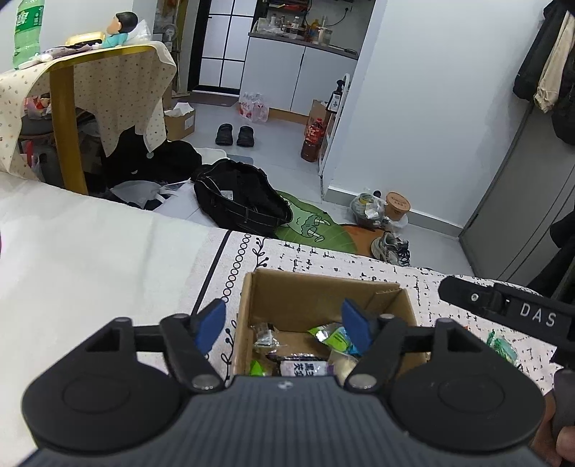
d(the spot at (227, 291), the spot at (300, 221)) (m) = 0.89
farther item, the spot at (227, 291) vs the spot at (199, 75) = spot at (199, 75)
estimated 3D distance, the spot at (482, 237) to the spot at (357, 245) (m) = 0.80
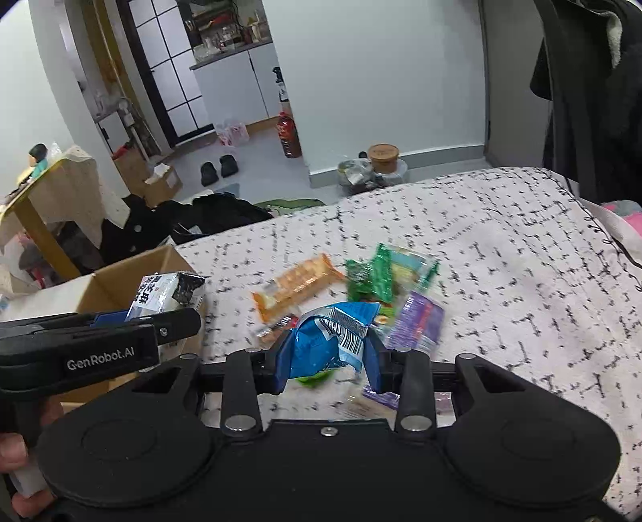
d(the spot at (145, 218), the spot at (394, 315)) (m) = 1.40
farther item, the spot at (375, 278) vs the spot at (440, 222) = spot at (440, 222)
estimated 3D distance, the spot at (102, 245) to the spot at (440, 222) (m) = 1.32
